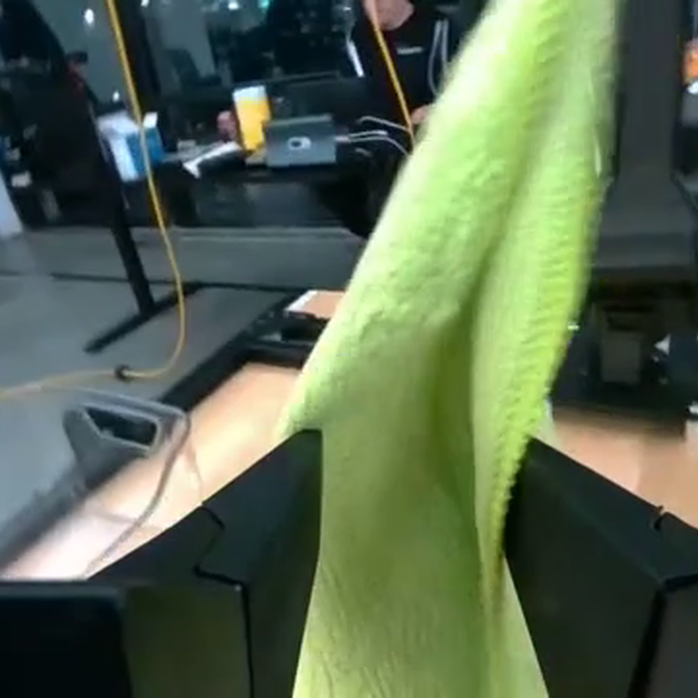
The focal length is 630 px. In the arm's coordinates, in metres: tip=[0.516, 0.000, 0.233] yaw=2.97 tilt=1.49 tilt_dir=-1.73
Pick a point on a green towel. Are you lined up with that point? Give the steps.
Green towel: pixel (458, 369)
Going straight down, the gripper lands at: (414, 463)
Error right in the picture: about 0.009 m
Error up in the picture: about 0.003 m
Picture right, in the arm's axes = (cos(yaw), sin(yaw)) = (cos(2.97), sin(2.97)) = (-0.985, 0.171)
Picture up, in the arm's axes = (-sin(yaw), cos(yaw)) = (-0.171, -0.985)
Move = error right * picture right + error up * picture up = 0.009 * (-0.985, 0.171) + 0.003 * (-0.171, -0.985) = (-0.009, -0.001) m
Target = tip + move = (0.516, 0.000) + (-0.009, -0.001) = (0.507, -0.001) m
Length of the move = sqrt((-0.009)^2 + (-0.001)^2) = 0.009 m
Lined up (within 0.02 m)? 0.009 < 0.02, so yes
